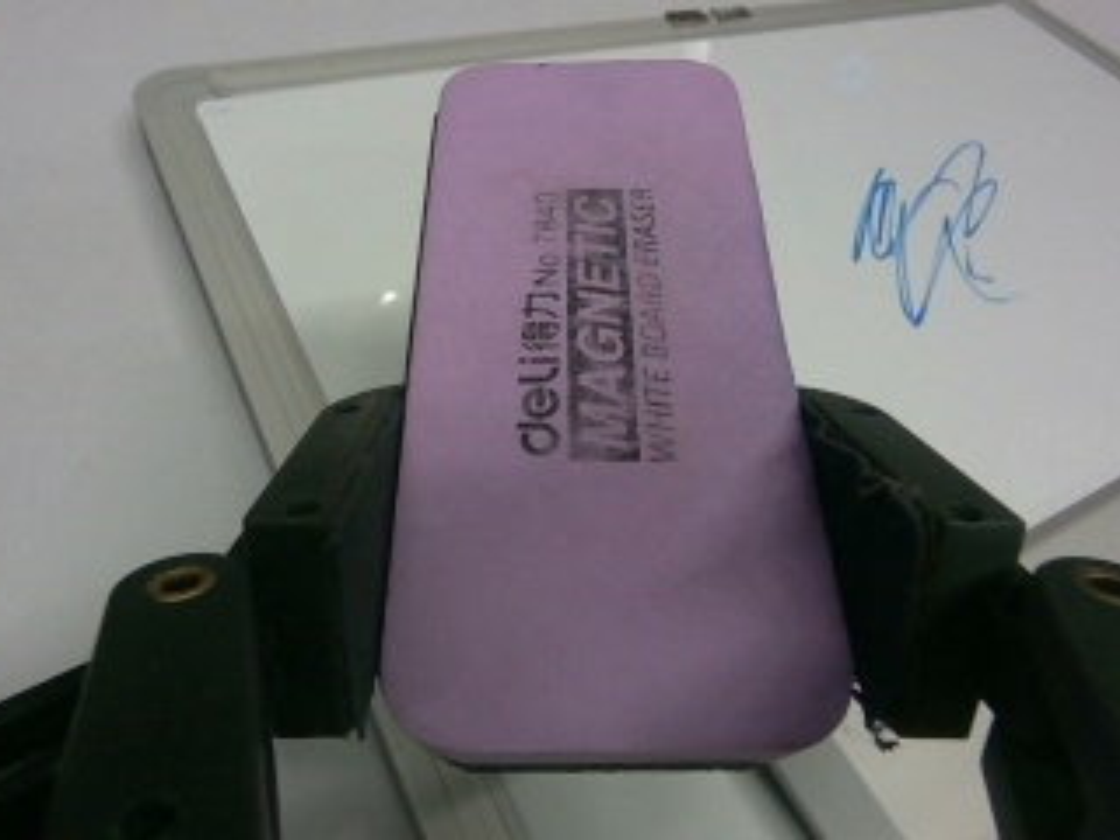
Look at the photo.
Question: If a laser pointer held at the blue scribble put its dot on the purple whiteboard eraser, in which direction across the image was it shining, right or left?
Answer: left

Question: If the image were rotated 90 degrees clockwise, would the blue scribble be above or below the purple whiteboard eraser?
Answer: below

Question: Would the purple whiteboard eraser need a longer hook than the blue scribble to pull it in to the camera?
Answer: no

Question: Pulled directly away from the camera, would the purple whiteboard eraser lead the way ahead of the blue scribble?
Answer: no

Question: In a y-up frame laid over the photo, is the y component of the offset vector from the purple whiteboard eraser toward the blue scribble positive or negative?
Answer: positive

